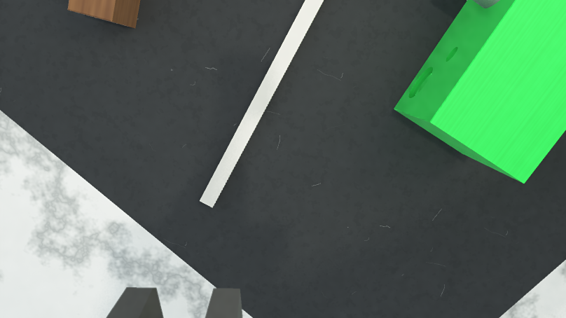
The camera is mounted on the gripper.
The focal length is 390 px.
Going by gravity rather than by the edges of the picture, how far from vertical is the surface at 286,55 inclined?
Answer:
About 90 degrees
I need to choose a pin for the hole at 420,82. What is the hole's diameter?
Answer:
About 2.7 cm
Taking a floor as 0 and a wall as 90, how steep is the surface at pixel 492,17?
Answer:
About 90 degrees
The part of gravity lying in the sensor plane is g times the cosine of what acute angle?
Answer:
About 78 degrees
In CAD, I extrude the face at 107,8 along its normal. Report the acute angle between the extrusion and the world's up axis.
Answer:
About 0 degrees
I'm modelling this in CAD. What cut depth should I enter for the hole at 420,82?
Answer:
About 0.5 cm
